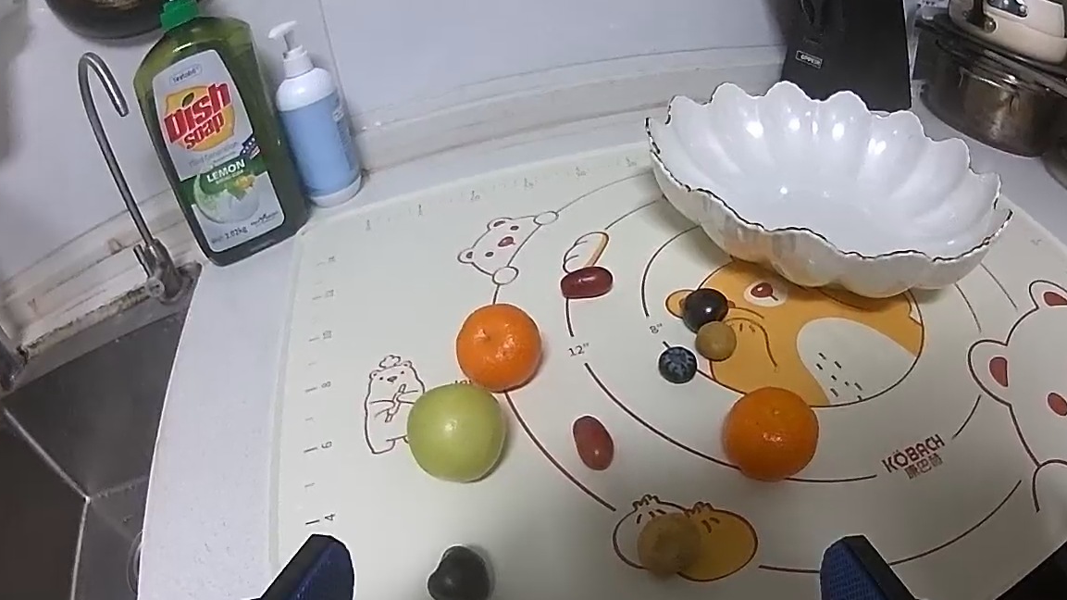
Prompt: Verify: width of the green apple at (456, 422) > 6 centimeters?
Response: No.

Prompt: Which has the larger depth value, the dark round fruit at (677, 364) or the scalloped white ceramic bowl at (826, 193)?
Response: scalloped white ceramic bowl

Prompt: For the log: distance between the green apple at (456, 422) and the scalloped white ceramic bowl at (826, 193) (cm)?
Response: 37.9

